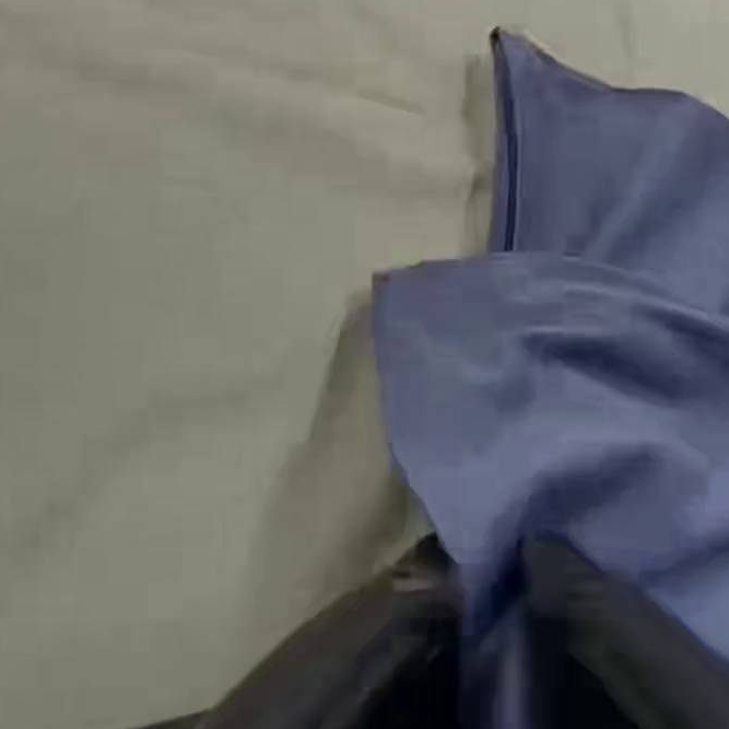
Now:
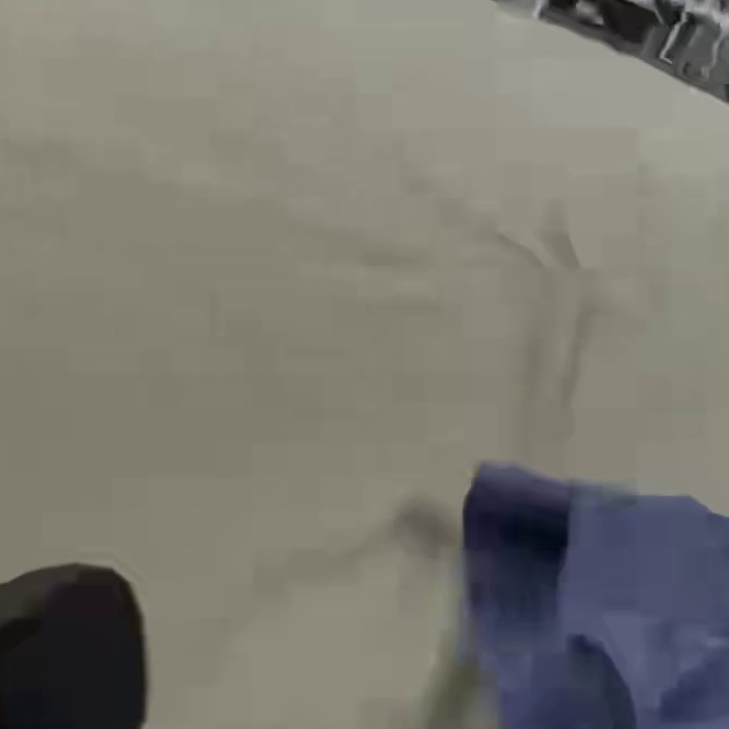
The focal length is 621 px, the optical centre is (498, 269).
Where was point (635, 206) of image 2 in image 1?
[594, 24]
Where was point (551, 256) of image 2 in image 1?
[488, 64]
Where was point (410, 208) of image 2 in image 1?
[330, 19]
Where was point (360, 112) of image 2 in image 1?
out of view
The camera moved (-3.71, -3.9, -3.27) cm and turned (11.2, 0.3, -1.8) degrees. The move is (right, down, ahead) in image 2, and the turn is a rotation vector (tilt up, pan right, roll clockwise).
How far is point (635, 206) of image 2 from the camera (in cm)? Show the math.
Match in image 1: (594, 24)
Lens distortion: too large to triangulate
Depth by eye ≈ 49.0 cm
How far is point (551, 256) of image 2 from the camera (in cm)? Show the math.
Match in image 1: (488, 64)
Lens distortion: too large to triangulate
Depth by eye ≈ 38.2 cm
